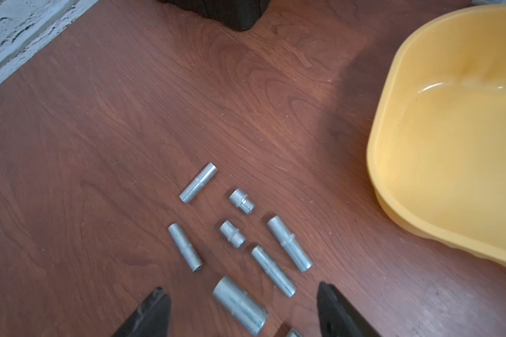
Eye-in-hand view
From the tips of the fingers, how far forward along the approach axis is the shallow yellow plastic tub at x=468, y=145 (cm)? 12.1
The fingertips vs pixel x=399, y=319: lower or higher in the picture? higher
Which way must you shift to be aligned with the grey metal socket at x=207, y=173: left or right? left
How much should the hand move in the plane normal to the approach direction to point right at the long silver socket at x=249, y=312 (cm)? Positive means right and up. 0.2, -9.3
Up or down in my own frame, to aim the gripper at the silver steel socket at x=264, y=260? down
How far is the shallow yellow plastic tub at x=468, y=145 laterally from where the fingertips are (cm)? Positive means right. 19.7
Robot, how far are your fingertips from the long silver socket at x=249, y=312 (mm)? 105
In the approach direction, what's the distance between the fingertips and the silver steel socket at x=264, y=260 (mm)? 76
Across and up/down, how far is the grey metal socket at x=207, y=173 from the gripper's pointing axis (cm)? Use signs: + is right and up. -4.1, -2.5
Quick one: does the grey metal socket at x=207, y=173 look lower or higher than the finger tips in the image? higher
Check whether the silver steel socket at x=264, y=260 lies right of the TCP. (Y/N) Y
